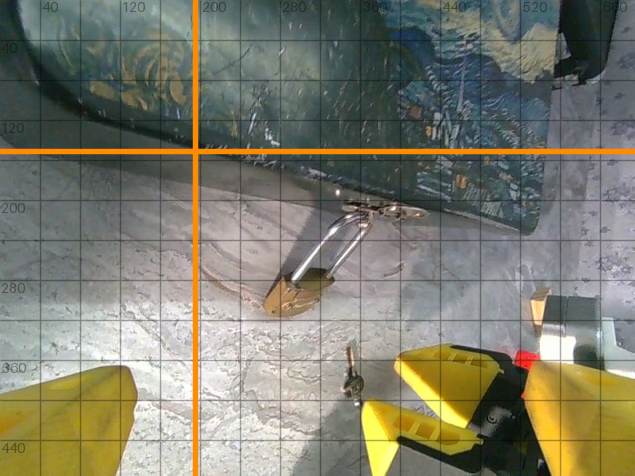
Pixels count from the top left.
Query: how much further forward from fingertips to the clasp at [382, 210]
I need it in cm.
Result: The clasp at [382, 210]: 7.2cm.
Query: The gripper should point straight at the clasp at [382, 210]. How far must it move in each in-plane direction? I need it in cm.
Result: Shift it 2.3cm right and 1.5cm up.
